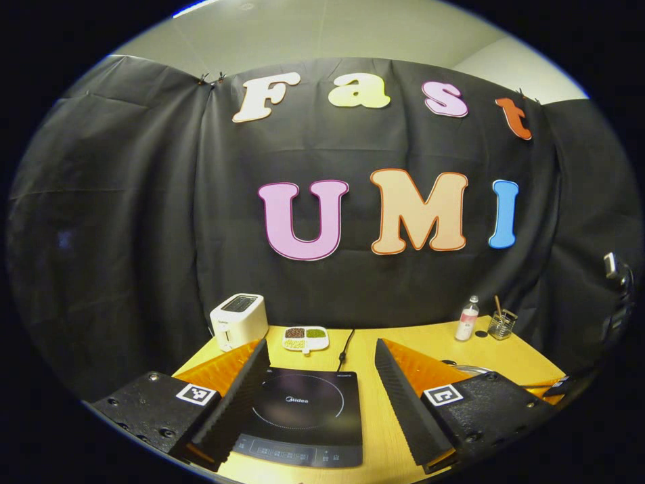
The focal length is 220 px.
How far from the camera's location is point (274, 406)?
309 millimetres

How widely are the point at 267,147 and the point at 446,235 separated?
2.424 feet

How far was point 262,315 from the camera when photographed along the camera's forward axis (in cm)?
67.4

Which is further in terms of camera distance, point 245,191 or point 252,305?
point 245,191

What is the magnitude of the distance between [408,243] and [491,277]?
42.4cm

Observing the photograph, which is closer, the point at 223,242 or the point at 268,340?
the point at 268,340

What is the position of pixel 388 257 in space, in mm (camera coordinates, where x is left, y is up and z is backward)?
(-222, -59, -705)

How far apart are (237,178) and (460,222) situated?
0.837 metres

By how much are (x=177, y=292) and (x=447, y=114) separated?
4.442 ft

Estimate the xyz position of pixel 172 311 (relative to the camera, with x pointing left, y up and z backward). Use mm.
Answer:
(575, -296, -641)

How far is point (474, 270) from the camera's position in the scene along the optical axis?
679 mm

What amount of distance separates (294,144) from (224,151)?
29.9cm

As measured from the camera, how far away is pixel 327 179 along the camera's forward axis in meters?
0.698

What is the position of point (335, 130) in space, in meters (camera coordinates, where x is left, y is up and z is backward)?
(-0.046, 0.454, -0.684)

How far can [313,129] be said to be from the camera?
27.41 inches

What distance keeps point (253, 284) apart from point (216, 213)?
33.8 cm

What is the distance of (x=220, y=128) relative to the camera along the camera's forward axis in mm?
748

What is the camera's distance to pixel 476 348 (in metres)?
0.513

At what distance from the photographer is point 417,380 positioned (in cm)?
8.4

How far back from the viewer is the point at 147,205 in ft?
1.891
